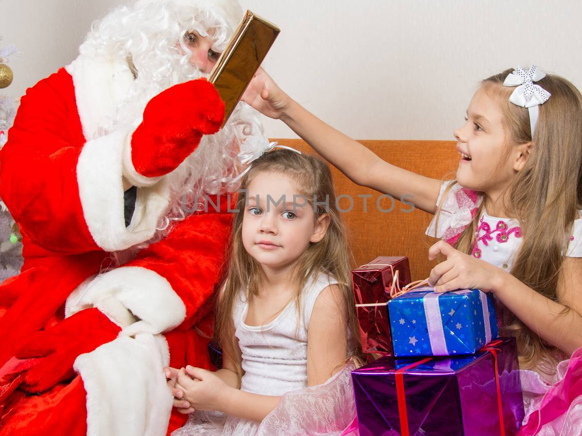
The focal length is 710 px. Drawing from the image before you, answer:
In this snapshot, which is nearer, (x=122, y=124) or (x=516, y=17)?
(x=122, y=124)

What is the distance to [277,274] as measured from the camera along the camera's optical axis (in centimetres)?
165

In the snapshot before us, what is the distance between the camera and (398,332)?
128 cm

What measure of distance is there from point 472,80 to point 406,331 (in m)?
1.34

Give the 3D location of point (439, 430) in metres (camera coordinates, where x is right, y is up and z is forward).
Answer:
(0.25, -0.35, 1.17)

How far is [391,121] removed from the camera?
2527 millimetres

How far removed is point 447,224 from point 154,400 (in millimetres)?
782

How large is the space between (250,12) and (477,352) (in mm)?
794

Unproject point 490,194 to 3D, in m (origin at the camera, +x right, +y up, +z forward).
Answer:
(0.45, 0.05, 1.60)

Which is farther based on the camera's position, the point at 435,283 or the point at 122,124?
the point at 122,124

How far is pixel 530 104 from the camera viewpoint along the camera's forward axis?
148 cm

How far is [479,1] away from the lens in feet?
7.53

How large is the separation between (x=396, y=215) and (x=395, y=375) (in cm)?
88

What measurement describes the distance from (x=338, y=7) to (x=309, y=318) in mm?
1399

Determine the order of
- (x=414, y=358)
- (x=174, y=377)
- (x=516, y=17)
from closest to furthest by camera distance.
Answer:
(x=414, y=358) < (x=174, y=377) < (x=516, y=17)

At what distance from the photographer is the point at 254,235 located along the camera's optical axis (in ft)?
5.17

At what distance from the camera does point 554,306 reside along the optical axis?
1.42 m

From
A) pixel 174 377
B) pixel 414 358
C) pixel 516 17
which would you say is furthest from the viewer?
pixel 516 17

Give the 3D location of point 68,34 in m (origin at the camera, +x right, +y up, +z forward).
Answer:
(-1.01, 0.84, 3.20)

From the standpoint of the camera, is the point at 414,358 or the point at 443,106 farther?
the point at 443,106

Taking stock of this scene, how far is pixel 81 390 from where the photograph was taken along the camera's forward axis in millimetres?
1343

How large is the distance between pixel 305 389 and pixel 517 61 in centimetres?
138

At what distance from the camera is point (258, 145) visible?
1.82m
